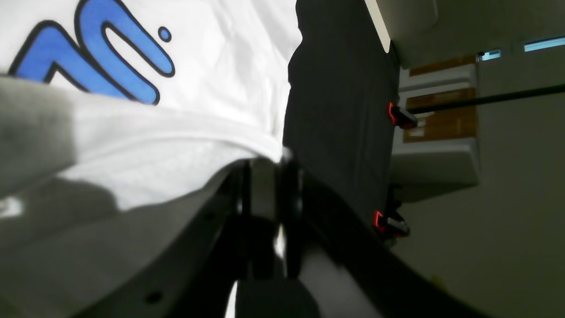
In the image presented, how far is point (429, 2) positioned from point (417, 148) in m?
1.444

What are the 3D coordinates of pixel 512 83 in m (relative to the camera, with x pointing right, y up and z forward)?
(1.568, 0.514, 2.114)

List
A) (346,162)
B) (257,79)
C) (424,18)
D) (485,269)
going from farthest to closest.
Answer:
(485,269), (424,18), (346,162), (257,79)

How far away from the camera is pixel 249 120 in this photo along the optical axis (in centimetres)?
29.5

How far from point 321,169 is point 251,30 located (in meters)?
0.205

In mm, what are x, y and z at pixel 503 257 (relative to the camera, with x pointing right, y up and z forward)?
(1264, -566, 1740)

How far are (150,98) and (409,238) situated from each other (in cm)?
221.7

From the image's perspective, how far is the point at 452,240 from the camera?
1946 mm

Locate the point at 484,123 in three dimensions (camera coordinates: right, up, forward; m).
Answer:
(1.377, 0.243, 2.107)

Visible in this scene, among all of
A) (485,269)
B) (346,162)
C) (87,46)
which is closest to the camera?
(87,46)

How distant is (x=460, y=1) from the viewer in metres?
0.639

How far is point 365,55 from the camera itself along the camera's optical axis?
23.78 inches

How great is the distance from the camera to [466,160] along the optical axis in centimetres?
183.5

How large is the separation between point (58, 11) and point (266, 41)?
7.71 inches

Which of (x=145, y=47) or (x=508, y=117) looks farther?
(x=508, y=117)

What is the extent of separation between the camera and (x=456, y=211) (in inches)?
78.96

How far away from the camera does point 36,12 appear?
159mm

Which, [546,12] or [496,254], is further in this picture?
[496,254]

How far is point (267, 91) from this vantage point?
0.322 metres

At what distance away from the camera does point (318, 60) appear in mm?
430

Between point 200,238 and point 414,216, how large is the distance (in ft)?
7.622

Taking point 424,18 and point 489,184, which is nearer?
point 424,18

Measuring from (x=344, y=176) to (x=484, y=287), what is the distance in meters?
1.781
